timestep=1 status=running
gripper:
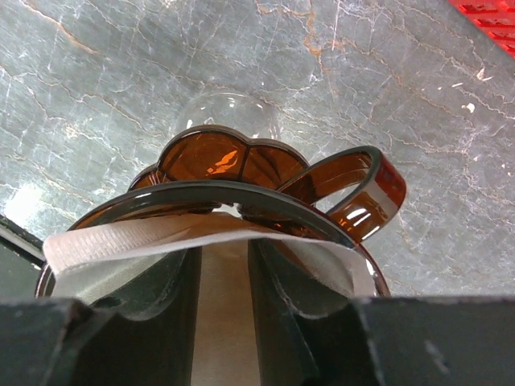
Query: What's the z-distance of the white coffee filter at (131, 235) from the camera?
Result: About 8.4 cm.
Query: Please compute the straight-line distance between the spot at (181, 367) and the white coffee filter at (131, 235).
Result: About 3.4 cm.
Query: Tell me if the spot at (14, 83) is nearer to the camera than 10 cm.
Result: No.
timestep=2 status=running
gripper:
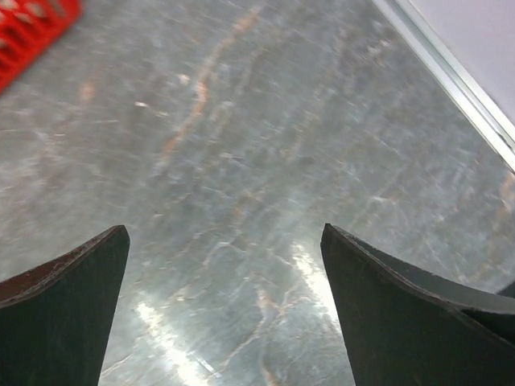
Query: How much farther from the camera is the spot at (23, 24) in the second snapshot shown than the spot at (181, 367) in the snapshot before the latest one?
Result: 19.7 cm.
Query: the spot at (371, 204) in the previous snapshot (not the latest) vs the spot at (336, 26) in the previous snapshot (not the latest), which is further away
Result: The spot at (336, 26) in the previous snapshot (not the latest).
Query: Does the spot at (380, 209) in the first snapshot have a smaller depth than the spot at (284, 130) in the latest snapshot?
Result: Yes.
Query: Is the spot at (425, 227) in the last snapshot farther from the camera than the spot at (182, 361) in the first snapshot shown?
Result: Yes.
